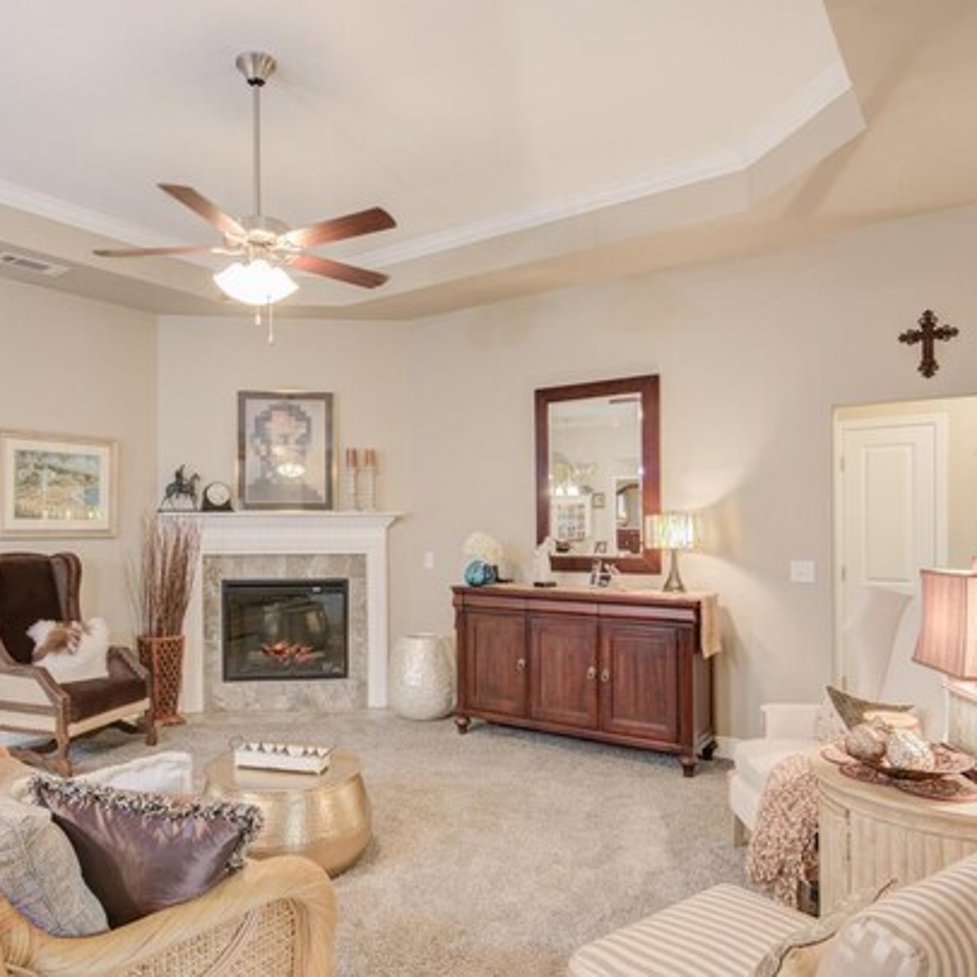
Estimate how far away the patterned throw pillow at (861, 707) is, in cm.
254.1
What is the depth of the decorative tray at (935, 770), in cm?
214.1
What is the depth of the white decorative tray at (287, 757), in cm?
330.5
